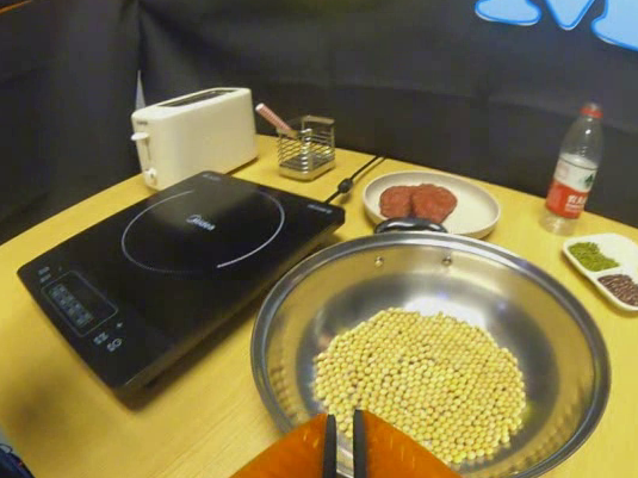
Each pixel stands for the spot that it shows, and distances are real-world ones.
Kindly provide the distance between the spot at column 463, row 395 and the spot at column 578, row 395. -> 3.8 in.
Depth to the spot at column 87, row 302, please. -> 12.1 in.
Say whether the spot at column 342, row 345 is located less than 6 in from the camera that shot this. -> No.
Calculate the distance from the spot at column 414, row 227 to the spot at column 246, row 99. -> 16.4 in.
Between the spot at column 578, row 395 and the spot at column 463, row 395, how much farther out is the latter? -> 2.1 in.
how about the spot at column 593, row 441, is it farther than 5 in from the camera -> Yes.
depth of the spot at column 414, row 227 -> 17.1 in.
